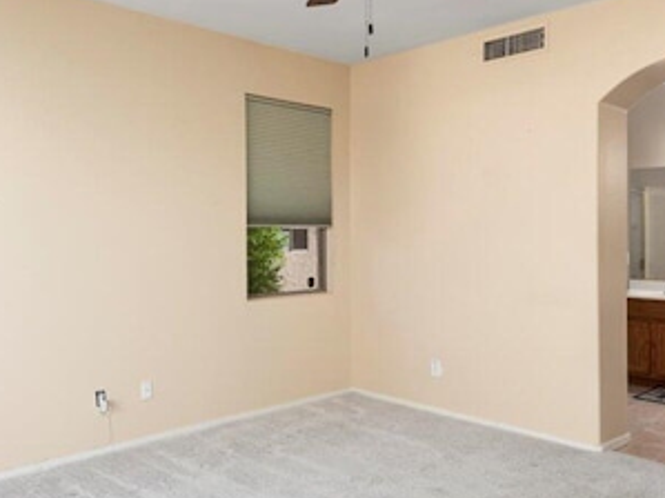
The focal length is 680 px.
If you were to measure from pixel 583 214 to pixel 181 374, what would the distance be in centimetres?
280

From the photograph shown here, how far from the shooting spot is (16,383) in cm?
378

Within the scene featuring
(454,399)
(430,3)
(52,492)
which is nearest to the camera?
(52,492)

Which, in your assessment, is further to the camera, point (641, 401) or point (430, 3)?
point (641, 401)

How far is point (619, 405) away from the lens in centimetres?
448

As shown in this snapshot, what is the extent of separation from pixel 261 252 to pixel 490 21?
2.39m

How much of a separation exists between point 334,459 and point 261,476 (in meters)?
0.51

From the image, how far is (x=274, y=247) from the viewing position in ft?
17.9

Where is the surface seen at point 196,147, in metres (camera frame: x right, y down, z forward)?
(-0.94, -0.69, 4.63)

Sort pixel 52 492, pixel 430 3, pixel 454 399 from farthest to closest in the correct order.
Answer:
pixel 454 399 > pixel 430 3 > pixel 52 492

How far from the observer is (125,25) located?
13.9 ft

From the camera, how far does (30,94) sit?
150 inches

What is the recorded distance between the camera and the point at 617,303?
14.6 feet

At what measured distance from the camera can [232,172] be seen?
4.86m

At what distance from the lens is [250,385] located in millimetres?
4988

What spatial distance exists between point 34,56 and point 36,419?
2074mm

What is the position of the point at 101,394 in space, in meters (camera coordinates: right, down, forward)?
(-1.42, 0.89, 4.13)

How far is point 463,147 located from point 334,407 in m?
2.17

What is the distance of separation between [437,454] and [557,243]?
154 centimetres

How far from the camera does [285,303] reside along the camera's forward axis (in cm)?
525

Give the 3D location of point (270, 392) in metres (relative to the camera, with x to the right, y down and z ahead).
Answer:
(-0.48, 1.07, 5.13)

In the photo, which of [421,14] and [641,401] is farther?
[641,401]

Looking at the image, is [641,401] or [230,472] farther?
[641,401]
